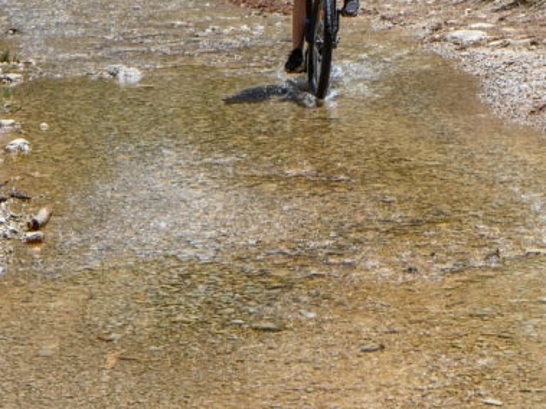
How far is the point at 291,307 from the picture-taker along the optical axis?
17.6 ft

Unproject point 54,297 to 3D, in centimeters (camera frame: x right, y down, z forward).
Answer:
(-100, 43, 566)

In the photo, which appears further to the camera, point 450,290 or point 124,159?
point 124,159

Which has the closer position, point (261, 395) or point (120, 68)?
point (261, 395)

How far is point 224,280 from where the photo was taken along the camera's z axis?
573 cm

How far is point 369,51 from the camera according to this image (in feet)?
37.1

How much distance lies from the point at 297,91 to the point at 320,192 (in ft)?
9.15

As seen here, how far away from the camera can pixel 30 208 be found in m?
7.01

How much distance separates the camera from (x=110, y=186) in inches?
288

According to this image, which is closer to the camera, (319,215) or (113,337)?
(113,337)

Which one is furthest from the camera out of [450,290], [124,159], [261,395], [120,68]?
[120,68]

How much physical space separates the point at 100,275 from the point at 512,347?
209 cm

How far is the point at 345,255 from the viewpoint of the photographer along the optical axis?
5953 millimetres

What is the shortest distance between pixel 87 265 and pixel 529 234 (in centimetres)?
220

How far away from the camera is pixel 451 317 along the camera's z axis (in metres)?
5.13

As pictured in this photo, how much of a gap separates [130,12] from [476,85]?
21.0 feet

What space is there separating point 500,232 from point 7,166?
3384 millimetres

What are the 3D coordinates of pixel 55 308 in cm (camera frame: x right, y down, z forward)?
(-97, 47, 553)

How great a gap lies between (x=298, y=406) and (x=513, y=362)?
0.88 meters

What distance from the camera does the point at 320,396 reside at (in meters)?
4.51

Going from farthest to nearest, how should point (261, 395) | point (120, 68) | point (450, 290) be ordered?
point (120, 68), point (450, 290), point (261, 395)

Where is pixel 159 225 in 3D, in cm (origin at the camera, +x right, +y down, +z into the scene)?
(-61, 11, 656)

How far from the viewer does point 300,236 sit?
6.26 metres
